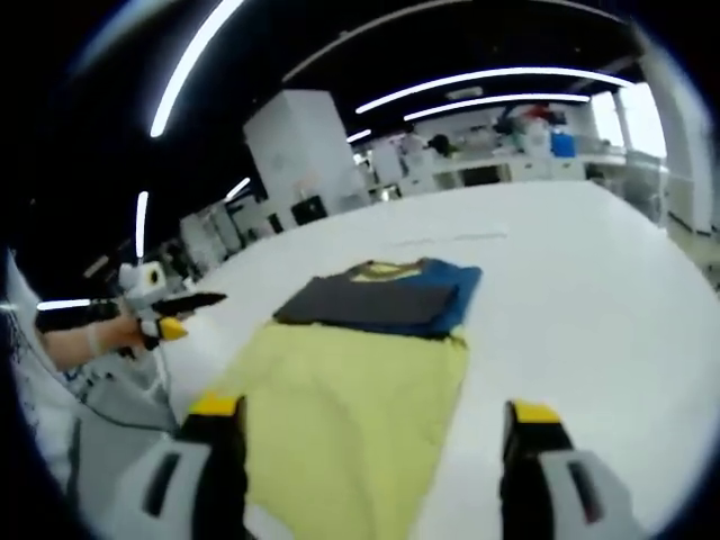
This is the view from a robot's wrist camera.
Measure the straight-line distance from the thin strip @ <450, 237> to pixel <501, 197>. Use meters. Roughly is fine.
Around 0.4m, point to point.
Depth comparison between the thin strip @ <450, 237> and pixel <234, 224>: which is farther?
Pixel <234, 224> is the more distant one.
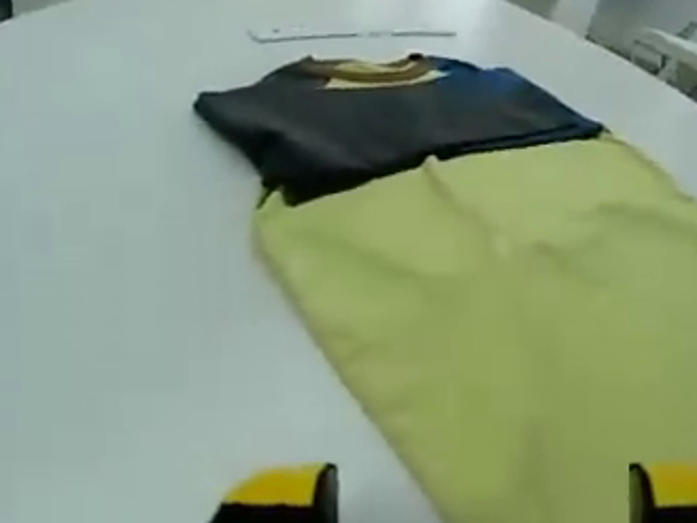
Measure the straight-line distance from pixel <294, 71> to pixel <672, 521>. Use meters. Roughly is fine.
Around 0.4m, point to point.
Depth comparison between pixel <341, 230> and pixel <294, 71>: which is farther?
Pixel <294, 71> is the more distant one.
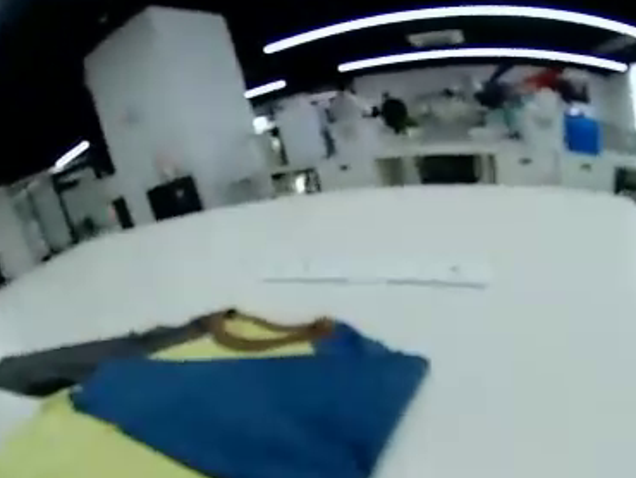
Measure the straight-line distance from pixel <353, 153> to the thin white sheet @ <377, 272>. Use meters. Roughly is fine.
Around 2.1m, point to point.
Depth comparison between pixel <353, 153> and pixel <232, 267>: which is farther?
Pixel <353, 153> is the more distant one.
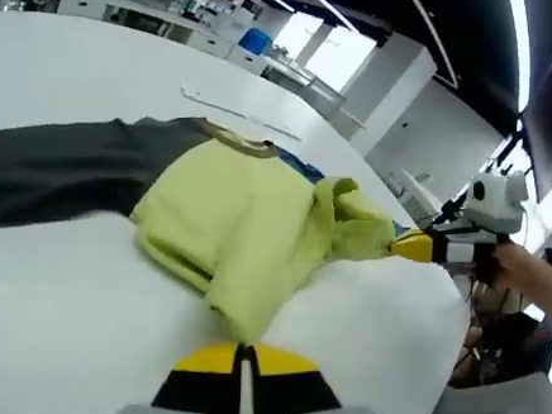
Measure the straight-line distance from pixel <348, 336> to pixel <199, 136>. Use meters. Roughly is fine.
Around 0.3m, point to point.
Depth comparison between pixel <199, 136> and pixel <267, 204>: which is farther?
Pixel <199, 136> is the more distant one.
